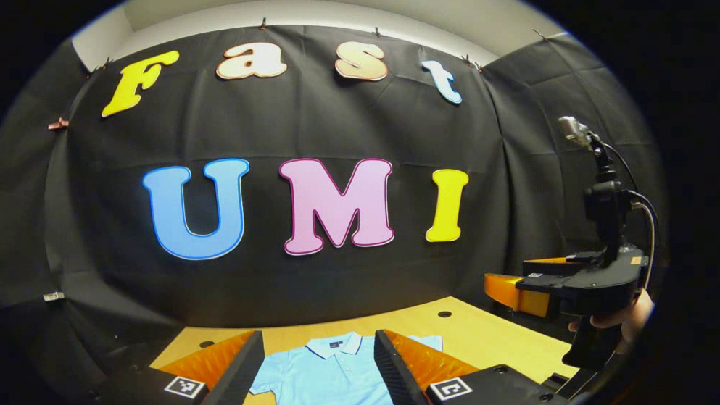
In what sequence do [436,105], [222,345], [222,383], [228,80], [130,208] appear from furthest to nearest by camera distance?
[436,105] → [228,80] → [130,208] → [222,345] → [222,383]

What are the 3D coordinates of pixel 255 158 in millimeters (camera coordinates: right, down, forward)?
(-291, -152, 606)

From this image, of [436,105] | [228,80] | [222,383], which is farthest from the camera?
[436,105]

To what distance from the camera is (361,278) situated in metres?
0.700

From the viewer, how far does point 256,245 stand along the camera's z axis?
0.599 meters

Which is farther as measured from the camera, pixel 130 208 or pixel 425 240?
pixel 425 240

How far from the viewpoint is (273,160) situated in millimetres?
623

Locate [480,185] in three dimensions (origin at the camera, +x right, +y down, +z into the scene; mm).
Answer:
(510, -93, 888)

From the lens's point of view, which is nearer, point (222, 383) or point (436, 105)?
point (222, 383)

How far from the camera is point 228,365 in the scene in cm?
7.3

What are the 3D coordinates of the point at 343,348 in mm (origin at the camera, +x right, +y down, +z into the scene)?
(-29, 443, 511)

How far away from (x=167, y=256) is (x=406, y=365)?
71.8cm

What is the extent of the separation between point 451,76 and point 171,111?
1143 millimetres

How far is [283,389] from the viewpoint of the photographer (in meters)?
0.320

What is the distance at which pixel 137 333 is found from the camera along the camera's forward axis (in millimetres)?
373

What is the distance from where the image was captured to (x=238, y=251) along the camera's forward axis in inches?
22.84

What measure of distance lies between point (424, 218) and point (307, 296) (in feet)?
1.599

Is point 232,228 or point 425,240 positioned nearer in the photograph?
point 232,228

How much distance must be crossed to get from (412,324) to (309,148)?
0.704m

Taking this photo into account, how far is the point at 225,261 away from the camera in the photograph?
0.566 metres

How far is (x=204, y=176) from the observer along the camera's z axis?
1.791 ft

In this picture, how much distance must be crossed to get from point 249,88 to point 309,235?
22.69 inches

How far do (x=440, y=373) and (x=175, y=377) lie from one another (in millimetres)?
121
